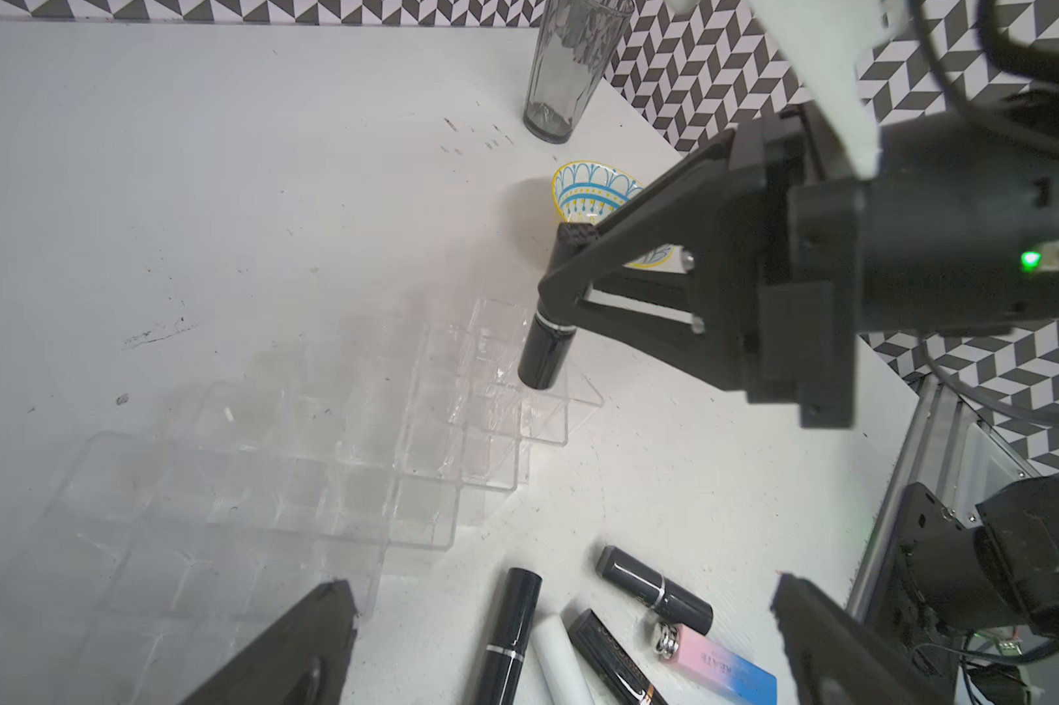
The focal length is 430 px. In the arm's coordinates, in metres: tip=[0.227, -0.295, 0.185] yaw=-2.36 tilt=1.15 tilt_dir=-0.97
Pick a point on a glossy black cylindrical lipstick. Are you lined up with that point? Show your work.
Glossy black cylindrical lipstick: at (549, 349)
Where the gripper would land if lowered straight down: (424, 654)
Gap right in the picture ≈ 0.022 m
Gap up in the picture ≈ 0.101 m
Picture right, in the arm's axes = (cos(yaw), sin(yaw)) = (cos(-2.36), sin(-2.36)) = (-0.710, -0.704)
Picture up, in the arm's axes = (-sin(yaw), cos(yaw)) = (0.704, -0.710)
Move = gap right × picture right + gap up × picture up = 0.022 × (-0.710, -0.704) + 0.101 × (0.704, -0.710) = (0.055, -0.087) m
New position = tip + move = (0.227, -0.295) + (0.055, -0.087) = (0.282, -0.382) m
Length of the move = √(0.055² + (-0.087)²) = 0.103 m
Lined up (within 0.02 m)? 0.103 ≥ 0.02, so no
